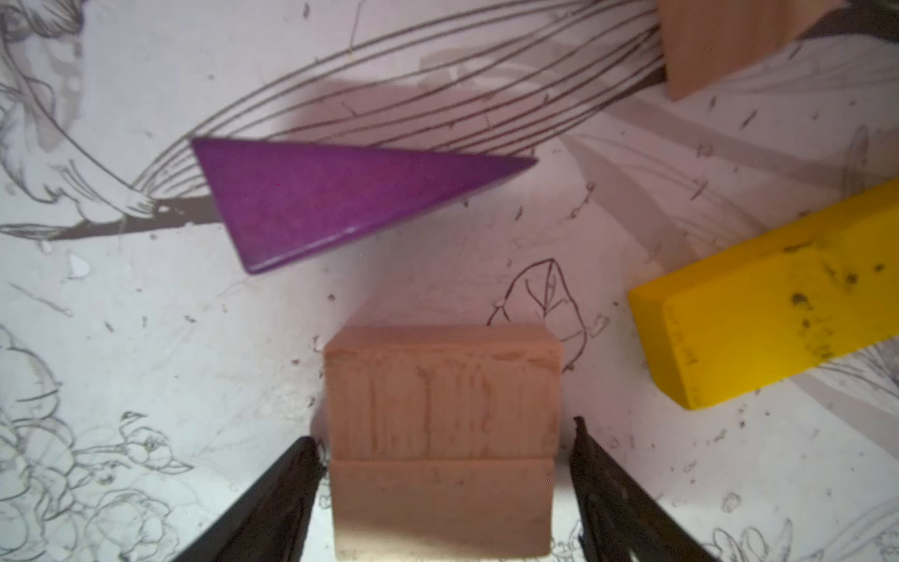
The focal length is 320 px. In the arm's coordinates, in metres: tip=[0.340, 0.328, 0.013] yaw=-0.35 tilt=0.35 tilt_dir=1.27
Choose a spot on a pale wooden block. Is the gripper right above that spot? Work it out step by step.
Pale wooden block: at (413, 510)
Going straight down, the gripper lands at: (444, 455)
Error right in the picture ~ -0.008 m
Error up in the picture ~ -0.007 m
Picture right, in the arm's axes = (cos(yaw), sin(yaw)) = (cos(-0.35), sin(-0.35)) = (0.939, -0.343)
Picture up, in the arm's axes = (-sin(yaw), cos(yaw)) = (0.343, 0.939)
Move = error right * picture right + error up * picture up = -0.008 * (0.939, -0.343) + (-0.007) * (0.343, 0.939) = (-0.010, -0.004) m
Goal = tip + move = (0.340, 0.328) + (-0.010, -0.004) = (0.330, 0.324) m
Length of the move = sqrt((-0.010)**2 + (-0.004)**2) = 0.011 m
Lined up (within 0.02 m)? 0.011 < 0.02, so yes
